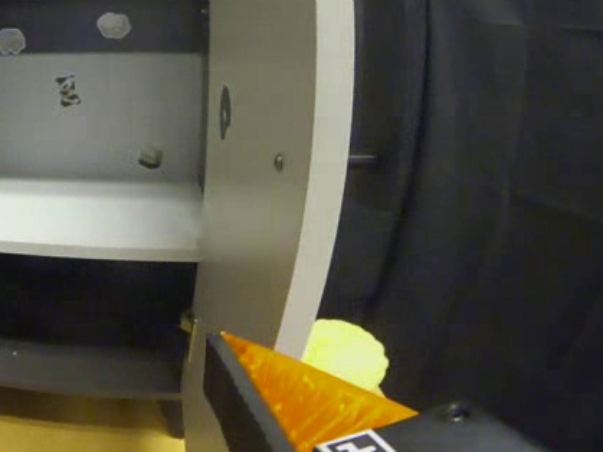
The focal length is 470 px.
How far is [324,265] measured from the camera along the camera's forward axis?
0.174 m

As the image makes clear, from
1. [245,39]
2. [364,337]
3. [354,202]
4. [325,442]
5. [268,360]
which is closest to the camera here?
[325,442]

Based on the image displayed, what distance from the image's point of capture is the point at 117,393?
0.427m

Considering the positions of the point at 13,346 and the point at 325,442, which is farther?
the point at 13,346

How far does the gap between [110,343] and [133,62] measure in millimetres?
409

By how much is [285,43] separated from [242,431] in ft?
0.497

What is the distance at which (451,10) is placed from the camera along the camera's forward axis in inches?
35.23

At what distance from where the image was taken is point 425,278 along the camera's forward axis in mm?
1047

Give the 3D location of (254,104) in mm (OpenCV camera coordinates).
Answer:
(-22, -67, 221)

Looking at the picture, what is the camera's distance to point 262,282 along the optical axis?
0.208 meters

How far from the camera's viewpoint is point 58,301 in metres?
0.550

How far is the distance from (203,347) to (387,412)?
25.8 cm

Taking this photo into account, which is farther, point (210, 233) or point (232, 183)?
point (210, 233)

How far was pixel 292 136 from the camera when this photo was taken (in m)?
0.170

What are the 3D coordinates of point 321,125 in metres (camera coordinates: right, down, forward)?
(0.008, -0.036, 0.151)

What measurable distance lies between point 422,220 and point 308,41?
94.0 centimetres

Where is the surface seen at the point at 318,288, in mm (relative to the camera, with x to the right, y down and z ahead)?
(8, 27, 178)

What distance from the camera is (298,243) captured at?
0.545 feet

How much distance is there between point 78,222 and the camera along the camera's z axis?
0.412 metres

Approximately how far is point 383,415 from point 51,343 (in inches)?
18.89

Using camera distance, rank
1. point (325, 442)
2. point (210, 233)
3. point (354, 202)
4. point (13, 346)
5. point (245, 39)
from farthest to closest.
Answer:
point (354, 202) > point (13, 346) > point (210, 233) > point (245, 39) > point (325, 442)

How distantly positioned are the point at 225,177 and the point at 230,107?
2.09 inches

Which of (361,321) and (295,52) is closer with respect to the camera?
(295,52)
